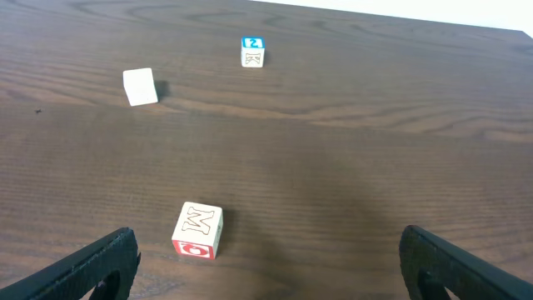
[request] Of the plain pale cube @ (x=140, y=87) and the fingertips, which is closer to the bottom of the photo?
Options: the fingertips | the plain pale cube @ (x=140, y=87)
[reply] the fingertips
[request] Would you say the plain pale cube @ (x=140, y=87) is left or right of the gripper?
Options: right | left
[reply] left
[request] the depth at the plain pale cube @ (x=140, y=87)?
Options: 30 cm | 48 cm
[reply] 30 cm
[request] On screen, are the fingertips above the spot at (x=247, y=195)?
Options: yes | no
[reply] no
